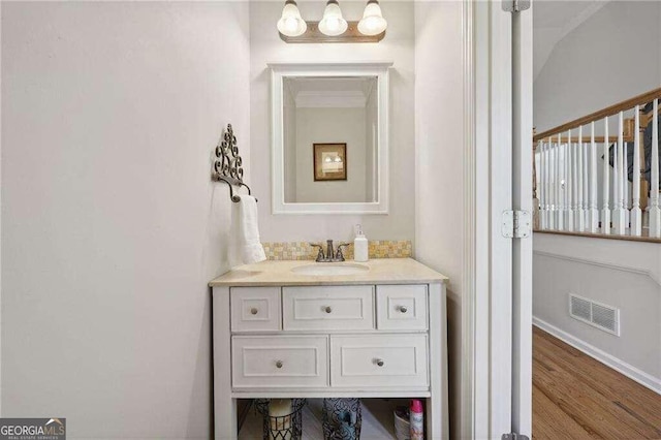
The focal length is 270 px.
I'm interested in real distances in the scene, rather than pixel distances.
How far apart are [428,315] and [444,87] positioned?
100 centimetres

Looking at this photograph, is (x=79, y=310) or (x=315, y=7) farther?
(x=315, y=7)

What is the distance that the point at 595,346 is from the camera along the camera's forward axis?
6.25ft

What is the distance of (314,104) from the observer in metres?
1.69

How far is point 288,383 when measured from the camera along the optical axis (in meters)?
1.08

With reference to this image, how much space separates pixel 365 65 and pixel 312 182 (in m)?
0.77

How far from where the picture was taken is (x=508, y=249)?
37.7 inches

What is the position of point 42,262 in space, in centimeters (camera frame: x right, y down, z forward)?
(-52, 8, 50)

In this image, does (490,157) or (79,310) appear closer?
(79,310)

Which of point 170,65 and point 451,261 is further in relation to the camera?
point 451,261

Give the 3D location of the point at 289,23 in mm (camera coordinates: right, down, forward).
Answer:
(-233, -1122, 1549)

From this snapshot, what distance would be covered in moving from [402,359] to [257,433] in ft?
2.56

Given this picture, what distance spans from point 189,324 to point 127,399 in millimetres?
297

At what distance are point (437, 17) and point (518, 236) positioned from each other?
1.09 m

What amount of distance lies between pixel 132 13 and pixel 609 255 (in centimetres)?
271

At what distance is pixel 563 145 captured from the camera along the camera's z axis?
2309 millimetres

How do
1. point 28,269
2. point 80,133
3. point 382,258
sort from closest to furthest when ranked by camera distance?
1. point 28,269
2. point 80,133
3. point 382,258

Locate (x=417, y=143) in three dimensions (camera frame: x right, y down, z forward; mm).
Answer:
(519, -458, 1616)

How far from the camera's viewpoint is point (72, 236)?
54 cm

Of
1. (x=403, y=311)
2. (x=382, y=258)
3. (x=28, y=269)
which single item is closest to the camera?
(x=28, y=269)

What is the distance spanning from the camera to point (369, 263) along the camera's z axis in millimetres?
1482

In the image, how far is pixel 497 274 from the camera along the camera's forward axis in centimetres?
96

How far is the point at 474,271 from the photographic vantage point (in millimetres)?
978
